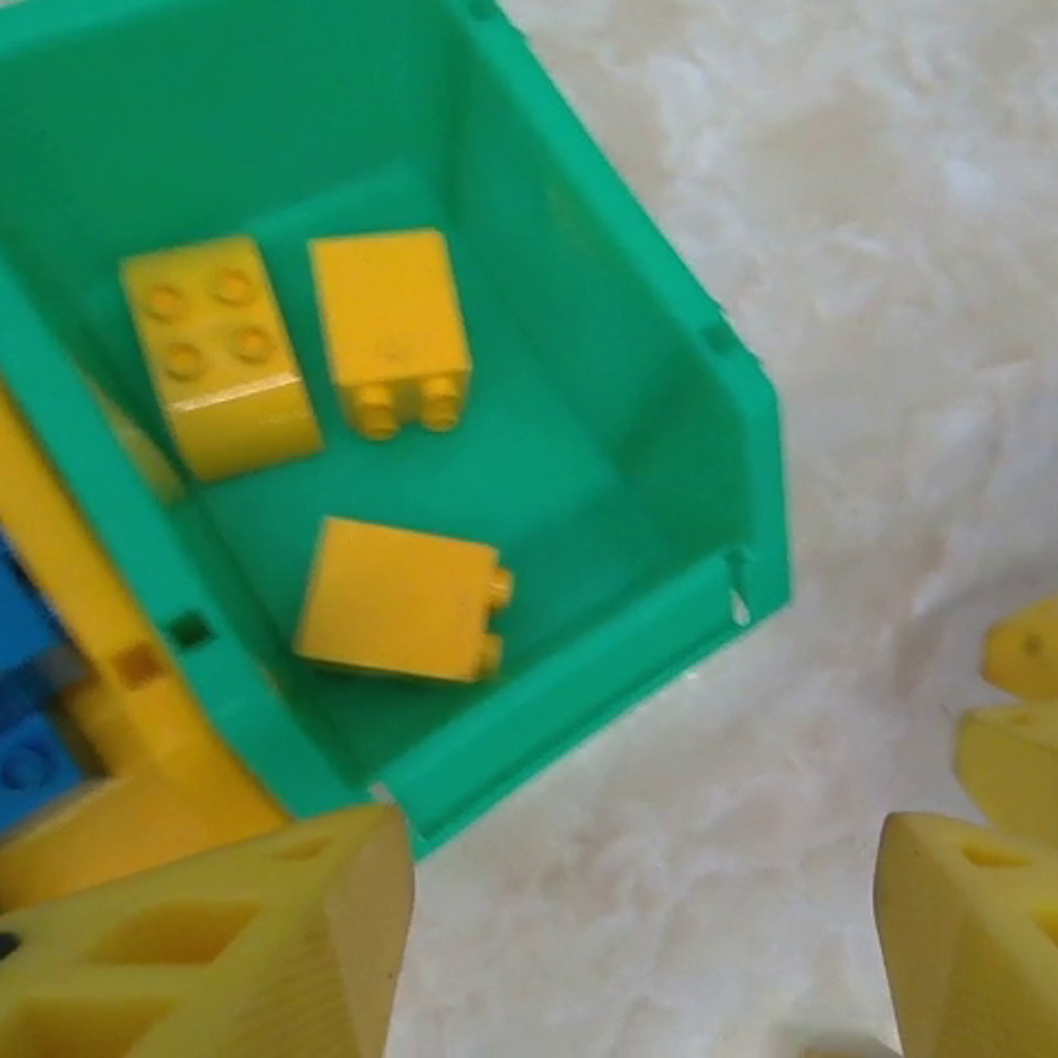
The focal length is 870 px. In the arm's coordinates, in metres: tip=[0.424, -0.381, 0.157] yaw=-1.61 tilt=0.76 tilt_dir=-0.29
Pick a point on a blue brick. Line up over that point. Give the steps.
Blue brick: pixel (23, 770)
Spot straight below the gripper: (516, 811)
Gap right in the image: about -0.107 m
Gap up in the image: about 0.008 m
Image right, in the arm's axes = (cos(yaw), sin(yaw)) = (cos(-1.61), sin(-1.61)) = (-0.039, -0.999)
Image up, in the arm's axes = (-sin(yaw), cos(yaw)) = (0.999, -0.039)
Move = gap right * image right + gap up * image up = -0.107 * (-0.039, -0.999) + 0.008 * (0.999, -0.039) = (0.012, 0.107) m
Target = tip + move = (0.424, -0.381) + (0.012, 0.107) = (0.436, -0.274) m
Distance to move = sqrt(0.012^2 + 0.107^2) = 0.108 m
Already lined up (within 0.02 m)? 0.108 >= 0.02, so no
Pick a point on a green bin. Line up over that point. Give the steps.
Green bin: pixel (120, 126)
Spot straight below the gripper: (516, 811)
Gap right in the image: about -0.099 m
Gap up in the image: about 0.143 m
Image right, in the arm's axes = (cos(yaw), sin(yaw)) = (cos(-1.61), sin(-1.61)) = (-0.039, -0.999)
Image up, in the arm's axes = (-sin(yaw), cos(yaw)) = (0.999, -0.039)
Move = gap right * image right + gap up * image up = -0.099 * (-0.039, -0.999) + 0.143 * (0.999, -0.039) = (0.147, 0.093) m
Target = tip + move = (0.424, -0.381) + (0.147, 0.093) = (0.571, -0.288) m
Distance to move = sqrt(0.147^2 + 0.093^2) = 0.174 m
Already lined up (within 0.02 m)? 0.174 >= 0.02, so no
